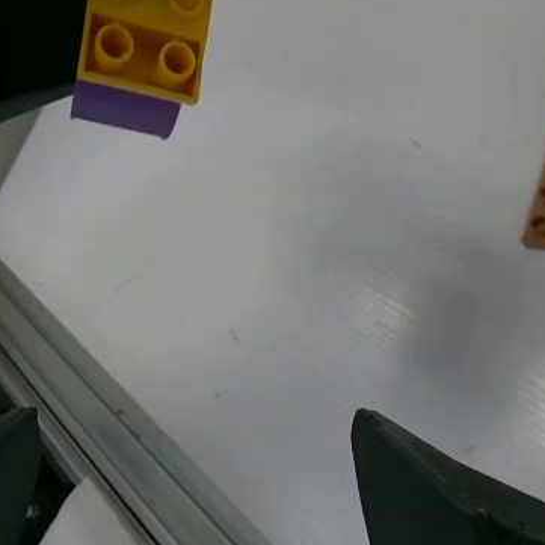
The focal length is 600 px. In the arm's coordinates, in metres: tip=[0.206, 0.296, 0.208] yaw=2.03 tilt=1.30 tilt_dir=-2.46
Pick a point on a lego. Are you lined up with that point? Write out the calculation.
Lego: at (145, 35)
Where the gripper would land if lowered vertically: (449, 493)
Offset right in the picture ≈ 0.012 m, after correcting for the viewing angle (in raw pixels, the point is left of the landing spot)
Offset up in the picture ≈ 0.091 m
Picture right, in the arm's axes = (cos(yaw), sin(yaw)) = (cos(2.03), sin(2.03)) = (-0.443, 0.896)
Picture up, in the arm's axes = (-sin(yaw), cos(yaw)) = (-0.896, -0.443)
Move = offset right × picture right + offset up × picture up = 0.012 × (-0.443, 0.896) + 0.091 × (-0.896, -0.443) = (-0.087, -0.030) m
New position = tip + move = (0.206, 0.296) + (-0.087, -0.030) = (0.119, 0.266) m
Length of the move = √((-0.087)² + (-0.030)²) = 0.092 m
Lined up (within 0.02 m)? 0.092 ≥ 0.02, so no
